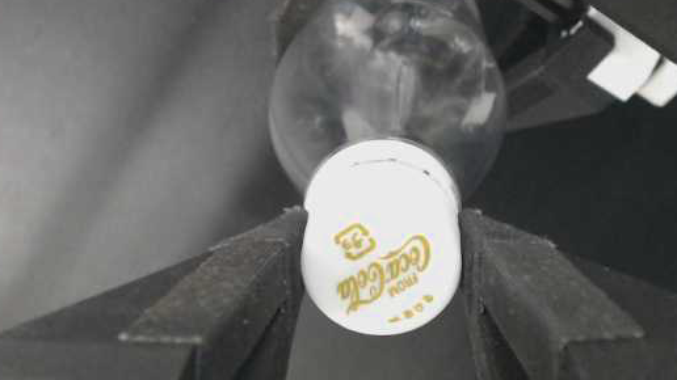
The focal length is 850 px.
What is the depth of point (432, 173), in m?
0.18
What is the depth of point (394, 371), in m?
0.41
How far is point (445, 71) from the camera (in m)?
0.23
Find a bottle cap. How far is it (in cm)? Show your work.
Pixel: (382, 256)
Edges: (381, 140), (381, 334)
Apparent size = 334 - 140 = 194 px
Actual size ≈ 4.1 cm
Distance = focal length × actual size / apparent size = 850 × 4.1 / 194 = 18.0 cm
